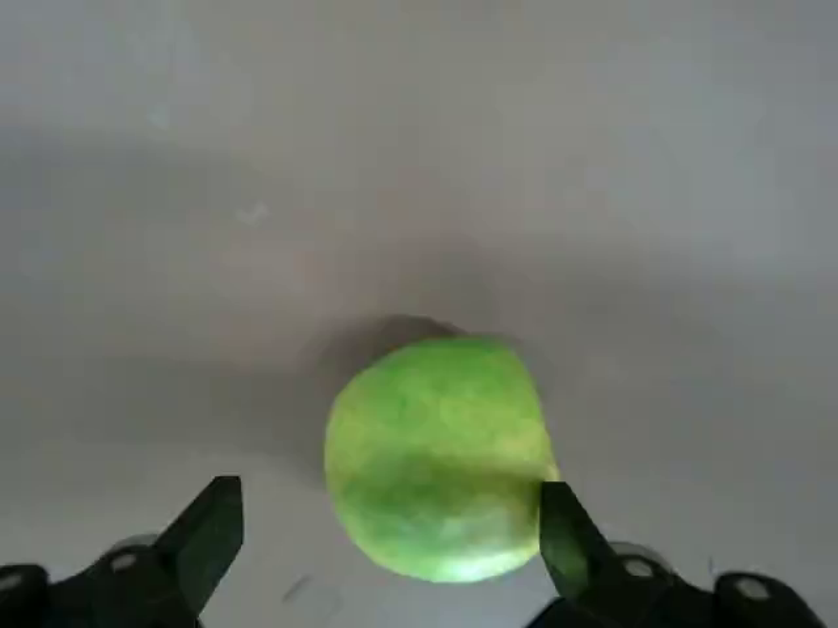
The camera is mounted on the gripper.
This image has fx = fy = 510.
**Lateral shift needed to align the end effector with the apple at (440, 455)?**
Close to 14 millimetres right.

